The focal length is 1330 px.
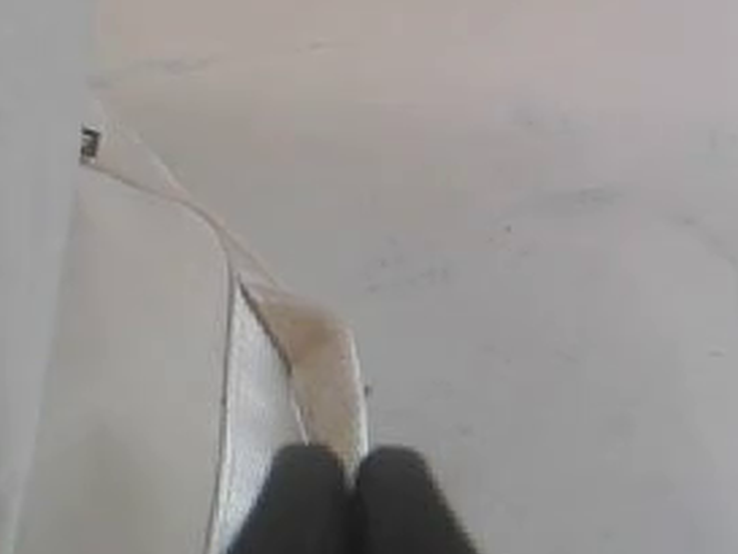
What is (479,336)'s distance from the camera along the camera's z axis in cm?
37.8

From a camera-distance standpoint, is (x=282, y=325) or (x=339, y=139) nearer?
(x=282, y=325)

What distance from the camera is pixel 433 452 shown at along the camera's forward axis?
1.129 ft

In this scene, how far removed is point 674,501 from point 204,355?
11.9cm

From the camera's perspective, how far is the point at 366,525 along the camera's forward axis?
0.10 metres

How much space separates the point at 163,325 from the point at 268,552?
0.22 metres

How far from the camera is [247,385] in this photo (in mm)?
307

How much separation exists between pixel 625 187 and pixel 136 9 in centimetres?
22.4

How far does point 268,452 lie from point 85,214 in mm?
81

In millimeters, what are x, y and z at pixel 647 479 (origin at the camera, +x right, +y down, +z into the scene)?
(68, 50, 334)

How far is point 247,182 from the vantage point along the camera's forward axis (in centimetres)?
44.0

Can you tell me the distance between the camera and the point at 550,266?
401mm

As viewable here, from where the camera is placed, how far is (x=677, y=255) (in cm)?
40.2

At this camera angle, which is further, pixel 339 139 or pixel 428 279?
pixel 339 139

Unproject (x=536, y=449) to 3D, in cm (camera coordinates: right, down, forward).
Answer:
(4.3, 4.4, 34.4)

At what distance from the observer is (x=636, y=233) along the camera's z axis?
410 millimetres

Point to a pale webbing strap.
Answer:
(298, 358)

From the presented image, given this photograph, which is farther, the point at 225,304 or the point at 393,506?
the point at 225,304
